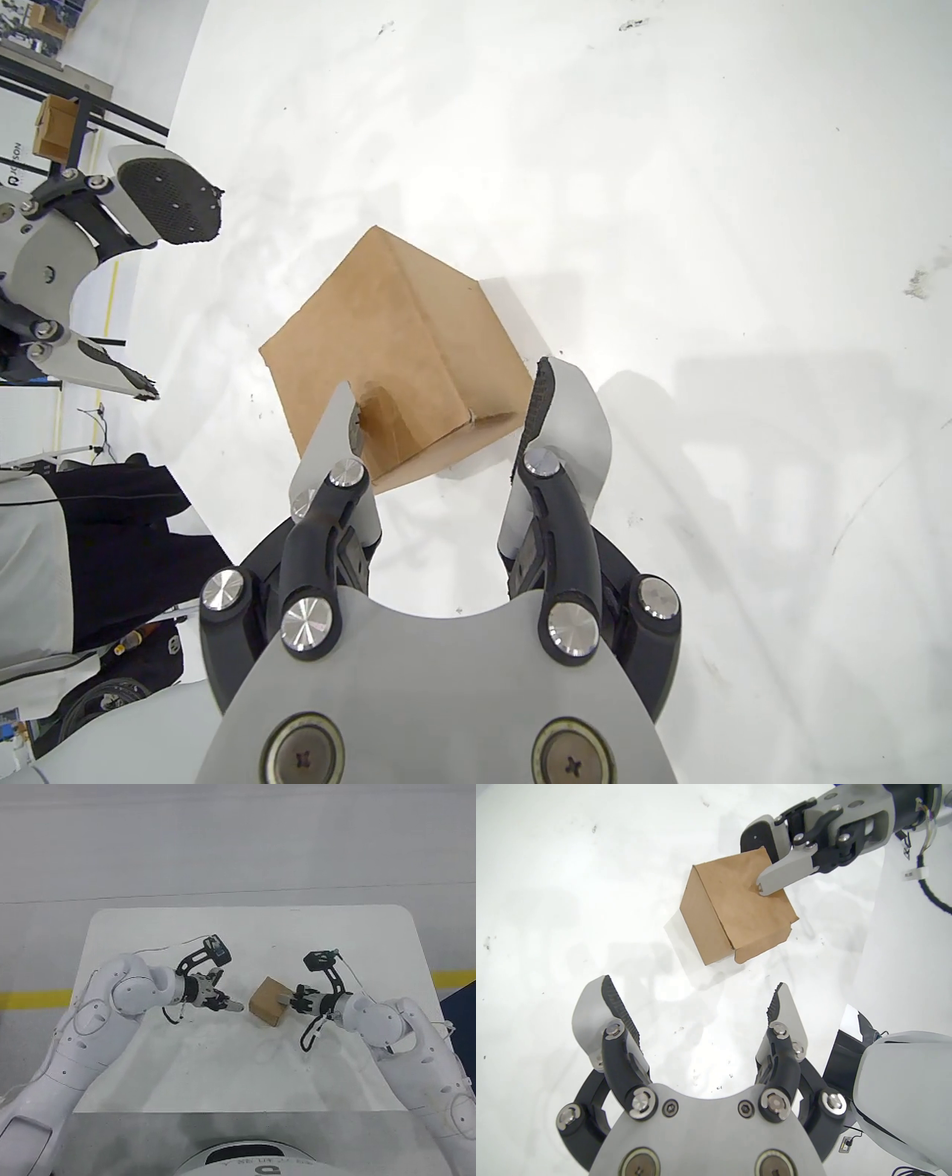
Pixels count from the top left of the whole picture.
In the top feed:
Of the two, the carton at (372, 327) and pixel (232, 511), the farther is pixel (232, 511).
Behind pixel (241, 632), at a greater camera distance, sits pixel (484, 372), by 74 millimeters.
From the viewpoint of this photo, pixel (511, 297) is 180 millimeters away.
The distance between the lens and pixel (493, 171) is 185 millimeters.
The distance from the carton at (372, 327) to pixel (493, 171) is 124 millimeters.
